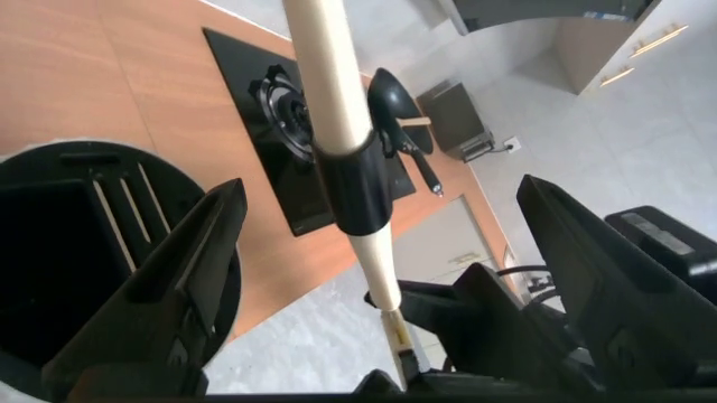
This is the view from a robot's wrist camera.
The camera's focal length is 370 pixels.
camera-to-burner at <286, 112> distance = 74.3 centimetres
point-to-point distance the burner at <286, 112>–the point at <689, 68> = 179.0 centimetres
the point at <288, 86> distance from viewpoint = 77.7 centimetres
the dark utensil at <392, 95> range from camera = 94.4 centimetres
